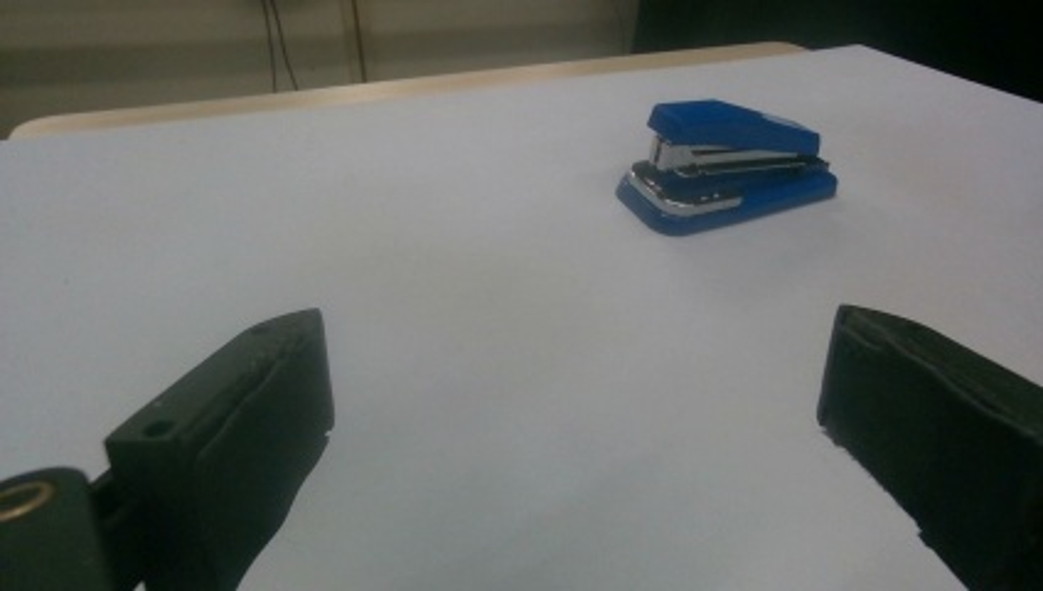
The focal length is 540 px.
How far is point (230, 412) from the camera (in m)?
0.064
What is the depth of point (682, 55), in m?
0.607
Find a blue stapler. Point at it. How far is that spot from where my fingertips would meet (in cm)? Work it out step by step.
Where the fingertips would meet: at (567, 331), depth ≈ 11.4 cm
Blue stapler: at (734, 166), depth ≈ 29.5 cm
Ahead = object depth - fingertip depth = 29.5 - 11.4 = 18.1 cm
Right of the fingertips ≈ 10.8 cm
Down from the fingertips ≈ -7.9 cm
Straight-line distance = √(ahead² + right² + down²) = √(18.1² + 10.8² + (-7.9)²) = 22.5 cm
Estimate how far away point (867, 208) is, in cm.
31.9
